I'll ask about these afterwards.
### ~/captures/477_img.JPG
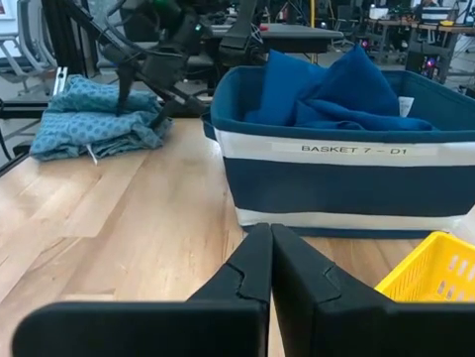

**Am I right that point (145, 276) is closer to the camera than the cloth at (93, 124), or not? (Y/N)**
Y

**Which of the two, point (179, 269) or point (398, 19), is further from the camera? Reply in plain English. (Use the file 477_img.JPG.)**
For point (179, 269) versus point (398, 19), the deeper object is point (398, 19).

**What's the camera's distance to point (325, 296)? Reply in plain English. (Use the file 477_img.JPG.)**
From where the picture was taken, point (325, 296) is about 6 centimetres away.

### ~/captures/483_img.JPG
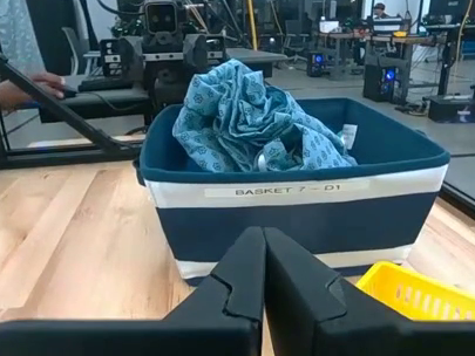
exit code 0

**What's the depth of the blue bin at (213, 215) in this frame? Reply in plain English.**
From where the picture was taken, the blue bin at (213, 215) is about 33 centimetres away.

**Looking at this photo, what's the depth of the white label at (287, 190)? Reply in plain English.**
Looking through the camera, the white label at (287, 190) is about 32 centimetres away.

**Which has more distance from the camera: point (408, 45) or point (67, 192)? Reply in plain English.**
From the camera's viewpoint, the farther of point (67, 192) and point (408, 45) is point (408, 45).

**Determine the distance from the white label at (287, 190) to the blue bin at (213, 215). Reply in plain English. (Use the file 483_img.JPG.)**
The distance from the white label at (287, 190) to the blue bin at (213, 215) is 7 centimetres.

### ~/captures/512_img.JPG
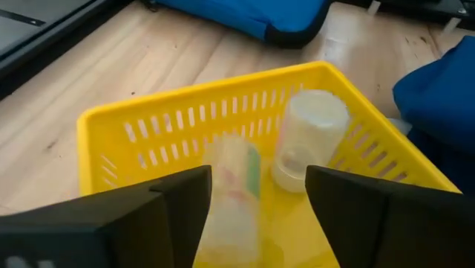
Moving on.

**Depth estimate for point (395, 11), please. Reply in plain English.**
The distance between the lens and point (395, 11) is 34 centimetres.

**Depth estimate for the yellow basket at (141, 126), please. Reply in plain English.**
The distance between the lens and the yellow basket at (141, 126) is 13 centimetres.

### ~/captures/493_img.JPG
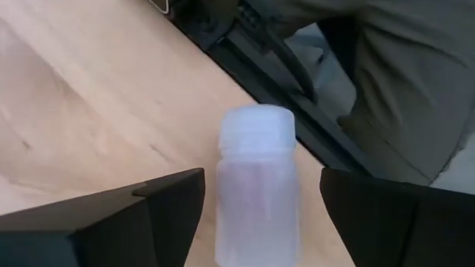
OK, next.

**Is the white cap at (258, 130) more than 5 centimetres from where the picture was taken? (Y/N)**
Y

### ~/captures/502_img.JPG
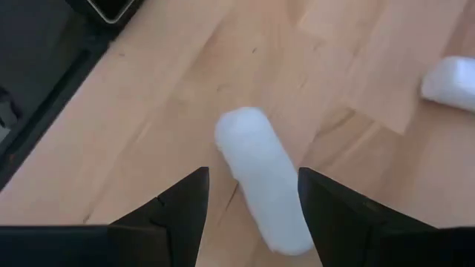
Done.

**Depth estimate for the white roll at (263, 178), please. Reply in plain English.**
The distance from the camera to the white roll at (263, 178) is 14 centimetres.

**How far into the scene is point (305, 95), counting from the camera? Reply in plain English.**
The distance between the lens and point (305, 95) is 15 centimetres.

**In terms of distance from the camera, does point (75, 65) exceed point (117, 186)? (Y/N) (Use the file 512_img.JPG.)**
Y

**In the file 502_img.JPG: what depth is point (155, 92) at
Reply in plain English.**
The distance between the lens and point (155, 92) is 16 centimetres.

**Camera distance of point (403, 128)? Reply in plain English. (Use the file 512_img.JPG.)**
Point (403, 128) is at a depth of 19 centimetres.

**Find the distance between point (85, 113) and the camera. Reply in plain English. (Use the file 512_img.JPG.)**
The distance between the lens and point (85, 113) is 12 centimetres.

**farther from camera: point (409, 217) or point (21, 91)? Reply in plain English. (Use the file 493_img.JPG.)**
Between point (21, 91) and point (409, 217), the one that lies farther from the camera is point (21, 91).

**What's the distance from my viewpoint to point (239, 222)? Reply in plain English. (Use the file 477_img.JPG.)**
The distance from the camera to point (239, 222) comes out to 34 centimetres.

